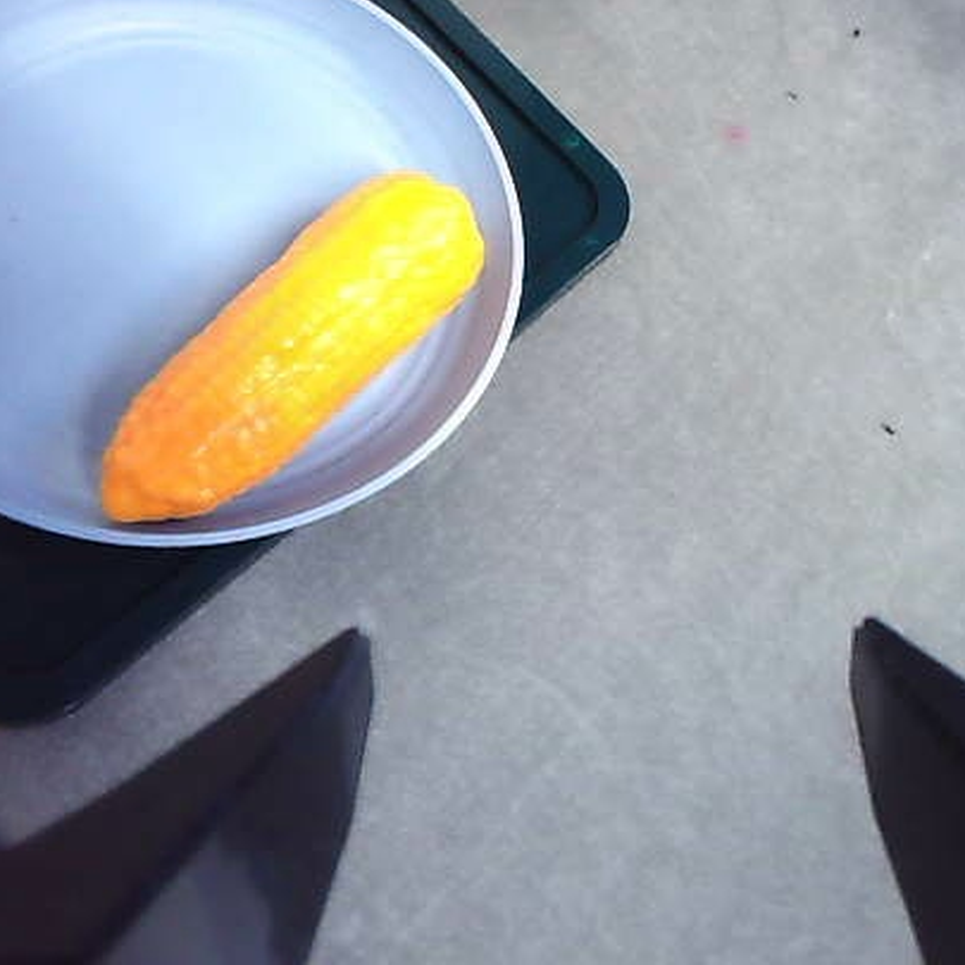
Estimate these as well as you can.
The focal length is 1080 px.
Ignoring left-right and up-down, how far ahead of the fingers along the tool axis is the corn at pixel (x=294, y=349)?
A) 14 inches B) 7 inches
B
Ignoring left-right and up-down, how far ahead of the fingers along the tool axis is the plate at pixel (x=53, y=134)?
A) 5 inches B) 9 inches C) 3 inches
B
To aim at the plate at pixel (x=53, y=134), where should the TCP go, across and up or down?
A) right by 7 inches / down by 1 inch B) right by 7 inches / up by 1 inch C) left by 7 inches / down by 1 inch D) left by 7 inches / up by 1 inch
D
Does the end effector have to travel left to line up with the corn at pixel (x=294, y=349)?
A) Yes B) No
A
